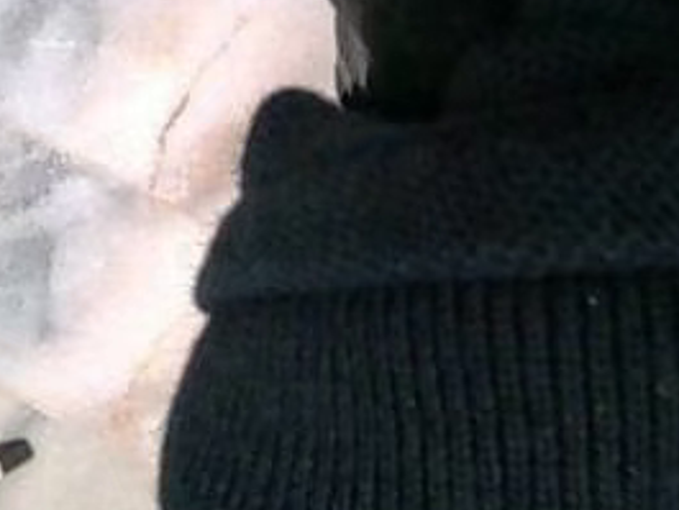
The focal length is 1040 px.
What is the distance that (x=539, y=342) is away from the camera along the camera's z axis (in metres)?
0.059

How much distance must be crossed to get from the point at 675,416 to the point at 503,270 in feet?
0.042

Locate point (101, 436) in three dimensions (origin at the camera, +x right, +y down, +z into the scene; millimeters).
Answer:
(-206, 158, 963)

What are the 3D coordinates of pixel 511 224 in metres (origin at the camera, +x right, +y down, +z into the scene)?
(0.010, -0.002, 0.058)

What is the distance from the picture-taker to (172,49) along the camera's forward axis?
0.852 m

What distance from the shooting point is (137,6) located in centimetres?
84.4

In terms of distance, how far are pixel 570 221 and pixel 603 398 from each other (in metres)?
0.011

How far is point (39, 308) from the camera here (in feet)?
3.049

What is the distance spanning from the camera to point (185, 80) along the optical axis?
2.814ft

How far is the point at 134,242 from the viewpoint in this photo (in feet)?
2.956

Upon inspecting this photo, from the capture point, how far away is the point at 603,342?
0.058 meters

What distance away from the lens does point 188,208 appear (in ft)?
2.912

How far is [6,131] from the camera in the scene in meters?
0.886

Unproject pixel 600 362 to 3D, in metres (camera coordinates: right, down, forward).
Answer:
(0.015, 0.006, 0.058)
